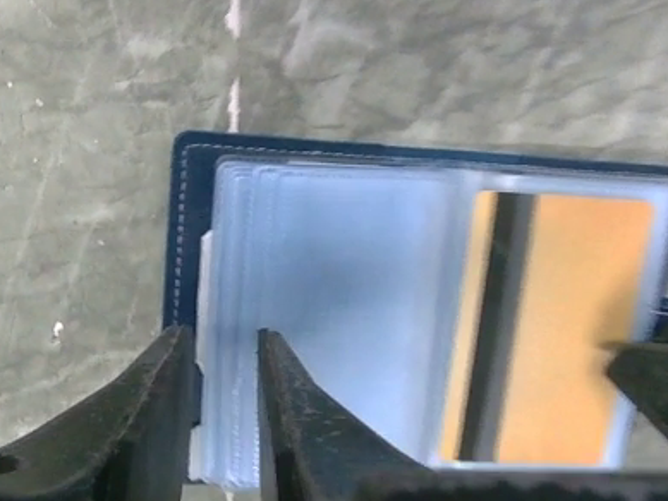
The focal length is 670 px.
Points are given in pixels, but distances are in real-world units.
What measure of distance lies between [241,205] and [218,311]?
0.098ft

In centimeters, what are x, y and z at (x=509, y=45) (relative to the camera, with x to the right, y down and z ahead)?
(4.9, -5.9, 20.0)

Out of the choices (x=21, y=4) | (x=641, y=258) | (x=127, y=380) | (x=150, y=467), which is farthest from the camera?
(x=641, y=258)

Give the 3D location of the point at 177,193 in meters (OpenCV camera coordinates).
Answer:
(-0.042, -0.015, 0.176)

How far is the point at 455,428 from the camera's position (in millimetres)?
210

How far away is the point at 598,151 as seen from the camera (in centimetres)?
21.8

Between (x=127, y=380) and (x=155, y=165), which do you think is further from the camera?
(x=155, y=165)

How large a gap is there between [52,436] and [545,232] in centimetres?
15.3

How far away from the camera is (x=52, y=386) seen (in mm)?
180

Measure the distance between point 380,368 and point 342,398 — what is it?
0.046 feet

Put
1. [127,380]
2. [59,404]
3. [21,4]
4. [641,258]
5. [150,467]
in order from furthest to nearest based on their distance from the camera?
[641,258] > [59,404] > [21,4] > [127,380] > [150,467]

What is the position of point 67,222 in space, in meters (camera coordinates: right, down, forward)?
(-0.071, -0.008, 0.172)

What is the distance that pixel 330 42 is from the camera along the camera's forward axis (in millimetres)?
184

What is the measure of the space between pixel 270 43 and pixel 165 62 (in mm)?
28

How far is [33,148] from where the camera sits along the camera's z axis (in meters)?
0.17

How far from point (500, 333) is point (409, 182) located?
5.4 centimetres

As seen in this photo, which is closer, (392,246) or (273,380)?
(273,380)

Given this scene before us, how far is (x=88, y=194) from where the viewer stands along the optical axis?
6.76 inches

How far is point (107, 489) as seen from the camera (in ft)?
0.21

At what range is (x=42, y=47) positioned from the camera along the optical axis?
160 mm

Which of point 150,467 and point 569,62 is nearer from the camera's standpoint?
point 150,467

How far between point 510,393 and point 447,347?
0.03 metres

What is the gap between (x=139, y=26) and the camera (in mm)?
167
